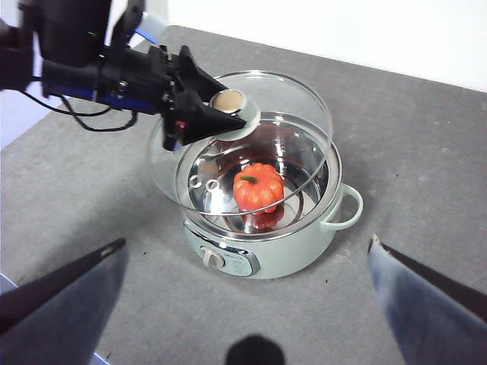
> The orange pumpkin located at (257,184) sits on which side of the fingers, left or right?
From what I can see, right.
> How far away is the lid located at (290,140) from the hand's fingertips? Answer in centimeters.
It measures 42.2 cm.
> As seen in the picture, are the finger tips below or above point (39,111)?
The finger tips appear below point (39,111) in the picture.
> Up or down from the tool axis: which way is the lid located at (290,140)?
The gripper should go down.
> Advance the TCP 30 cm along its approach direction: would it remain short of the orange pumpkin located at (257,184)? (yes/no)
yes
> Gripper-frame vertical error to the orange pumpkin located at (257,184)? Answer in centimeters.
Move 11.5 cm down.
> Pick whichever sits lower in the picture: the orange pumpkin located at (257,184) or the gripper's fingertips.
In the picture, the gripper's fingertips appear lower than the orange pumpkin located at (257,184).
